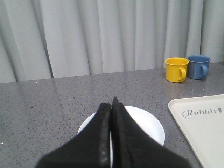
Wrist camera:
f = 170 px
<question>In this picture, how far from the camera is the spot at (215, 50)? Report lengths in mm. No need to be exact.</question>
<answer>711 millimetres</answer>
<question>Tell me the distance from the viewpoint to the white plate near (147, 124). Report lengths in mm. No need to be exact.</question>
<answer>406 millimetres</answer>
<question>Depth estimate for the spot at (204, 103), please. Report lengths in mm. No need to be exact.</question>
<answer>467 millimetres</answer>
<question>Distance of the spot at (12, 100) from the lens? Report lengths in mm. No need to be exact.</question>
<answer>574 millimetres</answer>
